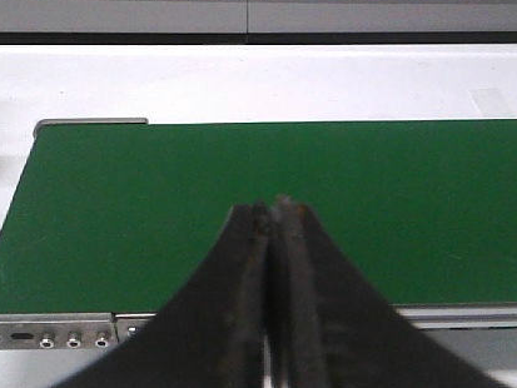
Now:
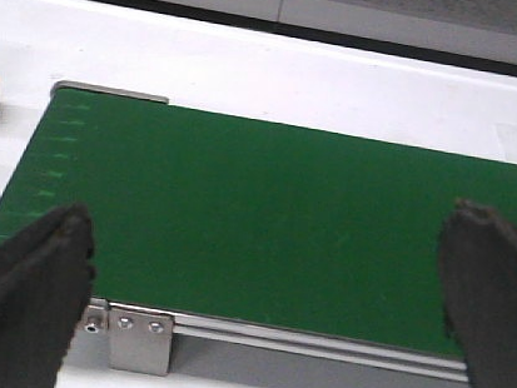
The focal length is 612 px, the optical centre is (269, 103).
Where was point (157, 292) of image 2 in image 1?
[158, 300]
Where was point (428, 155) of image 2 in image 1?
[405, 129]
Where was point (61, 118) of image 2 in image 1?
[47, 155]
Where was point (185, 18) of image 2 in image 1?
[157, 45]
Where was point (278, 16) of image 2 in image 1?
[247, 27]
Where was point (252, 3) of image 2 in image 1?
[219, 18]
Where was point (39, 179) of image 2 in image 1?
[32, 215]
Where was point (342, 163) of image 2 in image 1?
[322, 150]
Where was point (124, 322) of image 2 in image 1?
[132, 331]
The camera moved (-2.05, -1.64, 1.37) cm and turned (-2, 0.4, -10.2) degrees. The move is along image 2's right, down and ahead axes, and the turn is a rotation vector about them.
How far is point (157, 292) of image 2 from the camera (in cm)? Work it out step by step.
Match in image 1: (158, 300)
Lens distortion: small
Without the rotation = (158, 300) rotated by (2, -0.4, 10.2) degrees = (124, 254)
Disparity in y = 254 - 292 = -38 px
Pixels from centre = 254 - 103 = 151 px
Depth = (focal length * move down - pixels from centre * move ahead) / disparity = (612 * (-1.64) - 151 * 1.37) / (-38) = (-1003.68 - 206.87) / (-38) = -1210.55 / (-38) = 31.9 cm
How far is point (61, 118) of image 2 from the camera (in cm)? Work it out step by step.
Match in image 1: (47, 155)
Lens distortion: small
Without the rotation = (47, 155) rotated by (2, -0.4, 10.2) degrees = (39, 93)
Disparity in y = 93 - 118 = -25 px
Pixels from centre = 93 - 103 = -10 px
Depth = (focal length * move down - pixels from centre * move ahead) / disparity = (612 * (-1.64) - (-10) * 1.37) / (-25) = (-1003.68 - (-13.7)) / (-25) = -989.98 / (-25) = 39.6 cm
